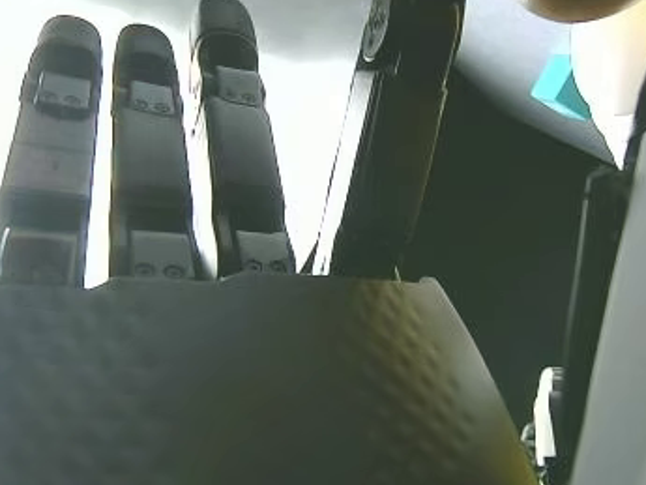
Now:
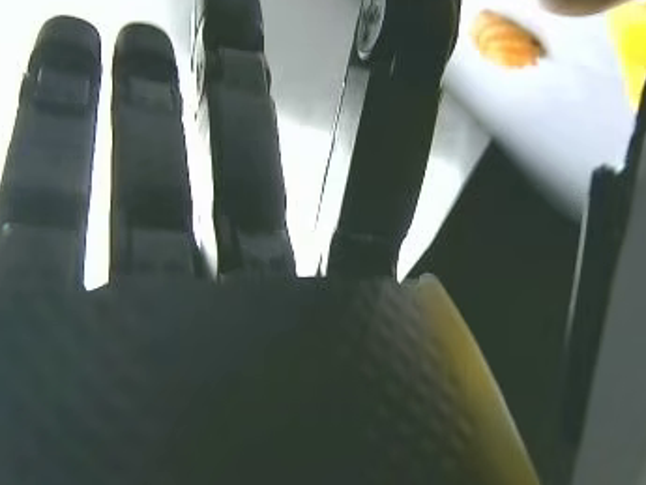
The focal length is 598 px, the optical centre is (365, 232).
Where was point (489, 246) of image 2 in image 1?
[441, 158]
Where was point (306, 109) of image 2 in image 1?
[181, 9]
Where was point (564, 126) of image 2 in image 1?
[490, 1]
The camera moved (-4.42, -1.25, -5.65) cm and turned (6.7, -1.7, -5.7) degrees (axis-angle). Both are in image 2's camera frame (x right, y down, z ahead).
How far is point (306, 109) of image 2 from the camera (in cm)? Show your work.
Same point in image 1: (181, 9)
Lens distortion: small
Without the rotation = (181, 9) rotated by (-6.7, 1.7, 5.7) degrees = (225, 72)
Parallax in x = 225 - 306 = -81 px
Pixels from centre = 225 - 365 = -140 px
Depth = (focal length * move right - pixels from centre * move ahead) / parallax = (598 * (-4.42) - (-140) * (-5.65)) / (-81) = (-2643.16 - 791) / (-81) = -3434.16 / (-81) = 42.4 cm
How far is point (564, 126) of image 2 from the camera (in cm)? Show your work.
Same point in image 1: (490, 1)
Lens distortion: small
Without the rotation = (490, 1) rotated by (-6.7, 1.7, 5.7) degrees = (522, 91)
Parallax in x = 522 - 564 = -42 px
Pixels from centre = 522 - 365 = 157 px
Depth = (focal length * move right - pixels from centre * move ahead) / parallax = (598 * (-4.42) - 157 * (-5.65)) / (-42) = (-2643.16 - (-887.05)) / (-42) = -1756.11 / (-42) = 41.8 cm
